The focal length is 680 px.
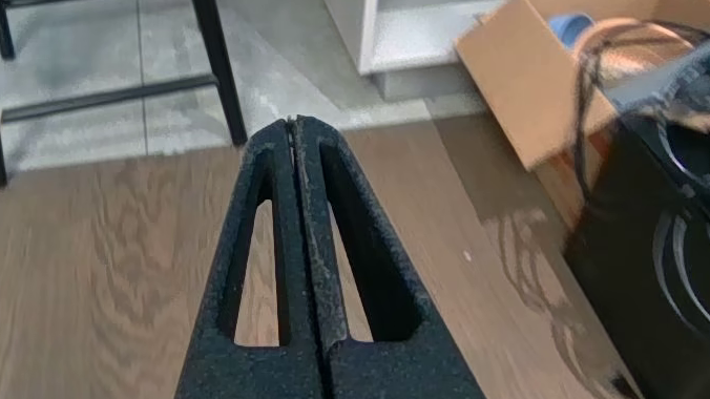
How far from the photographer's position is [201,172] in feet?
3.455

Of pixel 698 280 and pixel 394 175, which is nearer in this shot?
pixel 698 280

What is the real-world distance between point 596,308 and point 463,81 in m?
0.468

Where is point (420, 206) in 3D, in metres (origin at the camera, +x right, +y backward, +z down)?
(0.091, -1.040, 0.009)

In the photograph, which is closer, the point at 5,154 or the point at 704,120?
the point at 704,120

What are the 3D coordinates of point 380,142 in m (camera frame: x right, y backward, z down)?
(0.037, -1.133, -0.095)

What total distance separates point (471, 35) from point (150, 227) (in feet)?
1.870

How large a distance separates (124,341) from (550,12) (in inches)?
31.52

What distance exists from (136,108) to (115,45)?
0.213 m

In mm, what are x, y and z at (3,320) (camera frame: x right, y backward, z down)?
(-464, -840, 162)

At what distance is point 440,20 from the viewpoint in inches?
46.22

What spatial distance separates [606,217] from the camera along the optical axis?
2.888 ft

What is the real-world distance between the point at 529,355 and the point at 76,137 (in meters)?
0.773

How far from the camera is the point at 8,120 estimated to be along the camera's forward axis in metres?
0.942

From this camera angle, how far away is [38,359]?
0.808m

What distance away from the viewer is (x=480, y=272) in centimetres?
96.5

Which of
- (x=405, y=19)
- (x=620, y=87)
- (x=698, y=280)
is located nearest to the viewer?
(x=698, y=280)

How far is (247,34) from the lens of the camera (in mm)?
1337

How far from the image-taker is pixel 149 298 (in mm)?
884

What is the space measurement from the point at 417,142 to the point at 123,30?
2.139ft

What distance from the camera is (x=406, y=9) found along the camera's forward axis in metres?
1.195

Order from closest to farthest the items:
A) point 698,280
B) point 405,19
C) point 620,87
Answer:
point 698,280, point 620,87, point 405,19
